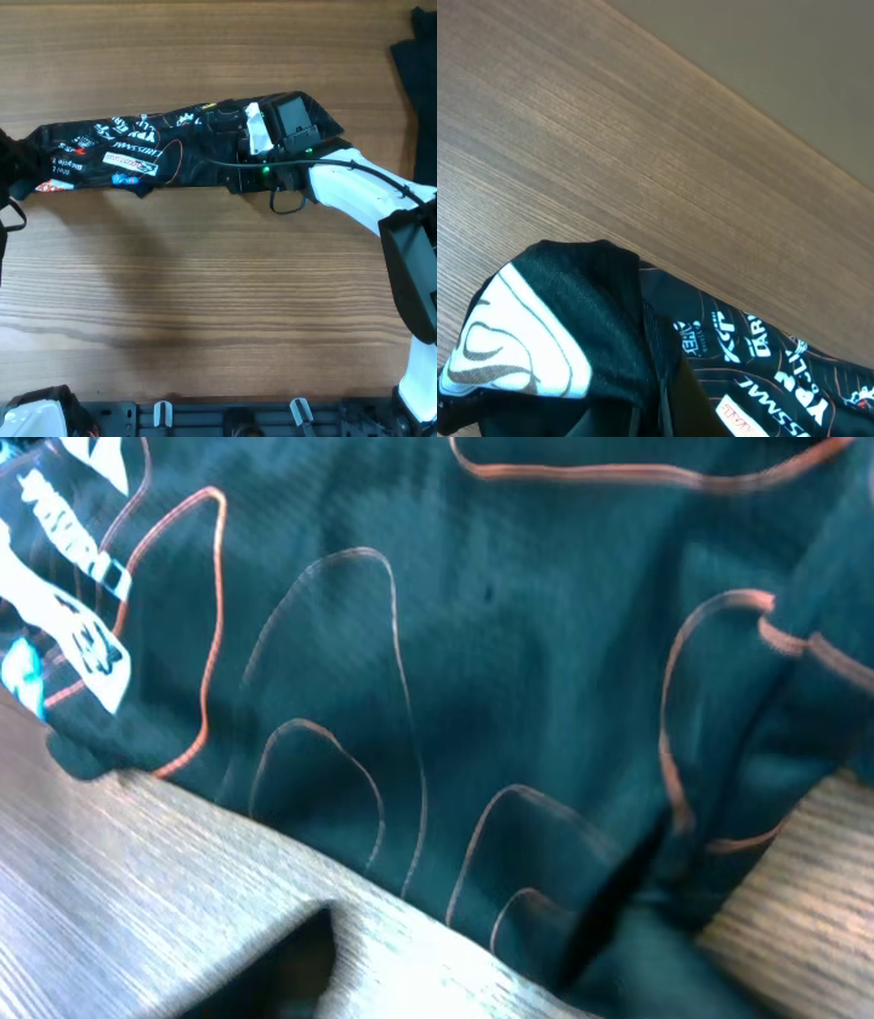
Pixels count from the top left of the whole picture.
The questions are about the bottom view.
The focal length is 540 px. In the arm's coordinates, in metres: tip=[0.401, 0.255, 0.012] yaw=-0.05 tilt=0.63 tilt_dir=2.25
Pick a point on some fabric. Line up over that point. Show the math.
Fabric: at (457, 633)
Where the gripper would land: (526, 900)
Offset right in the picture ≈ -0.014 m
Offset up in the picture ≈ 0.056 m
Picture right, in the arm's axes = (cos(yaw), sin(yaw)) = (cos(-0.05), sin(-0.05)) = (0.999, -0.050)
Picture up, in the arm's axes = (-sin(yaw), cos(yaw)) = (0.050, 0.999)
Move = offset right · picture right + offset up · picture up = -0.014 · (0.999, -0.050) + 0.056 · (0.050, 0.999) = (-0.011, 0.057) m
Goal = tip + move = (0.401, 0.255) + (-0.011, 0.057) = (0.390, 0.312) m
Distance to move = √((-0.011)² + 0.057²) = 0.058 m
Lined up before the move (within 0.02 m)? 0.058 ≥ 0.02, so no
